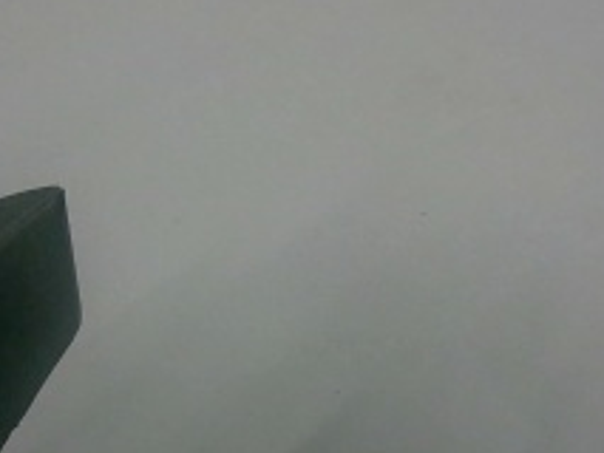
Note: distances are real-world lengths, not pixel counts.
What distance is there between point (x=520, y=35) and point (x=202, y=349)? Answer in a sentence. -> I'd say 16.1 cm.
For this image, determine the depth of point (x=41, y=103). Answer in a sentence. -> It's roughly 21.8 cm from the lens.
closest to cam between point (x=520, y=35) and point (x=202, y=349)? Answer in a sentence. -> The closer one is point (x=202, y=349).
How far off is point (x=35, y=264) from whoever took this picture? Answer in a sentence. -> Its depth is about 8.6 cm.
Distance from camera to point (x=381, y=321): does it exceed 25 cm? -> nope
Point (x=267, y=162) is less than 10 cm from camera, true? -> nope
